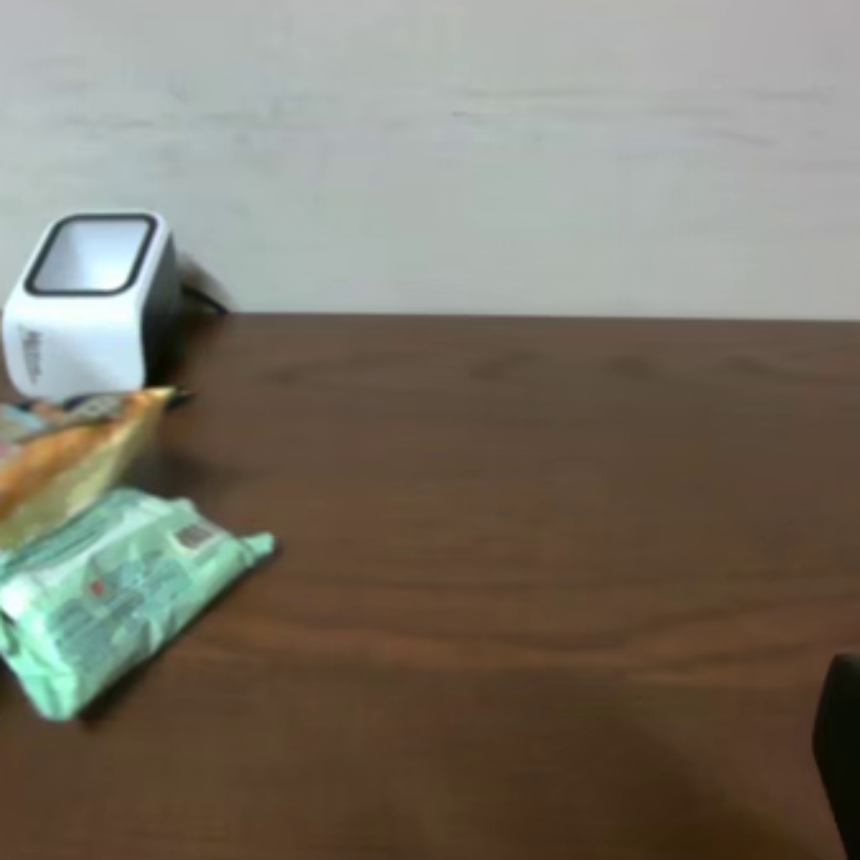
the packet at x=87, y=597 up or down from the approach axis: down
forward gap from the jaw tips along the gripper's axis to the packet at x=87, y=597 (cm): 18.2
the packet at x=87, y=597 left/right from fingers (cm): left 11.0
